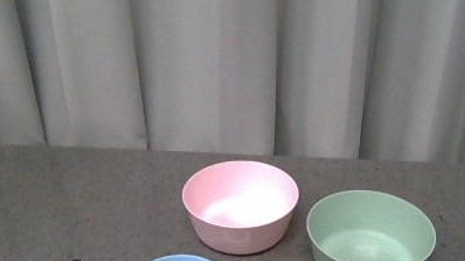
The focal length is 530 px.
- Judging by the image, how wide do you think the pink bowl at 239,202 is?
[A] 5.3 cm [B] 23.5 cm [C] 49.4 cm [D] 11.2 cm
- [D] 11.2 cm
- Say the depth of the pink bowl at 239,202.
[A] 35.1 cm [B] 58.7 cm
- [B] 58.7 cm
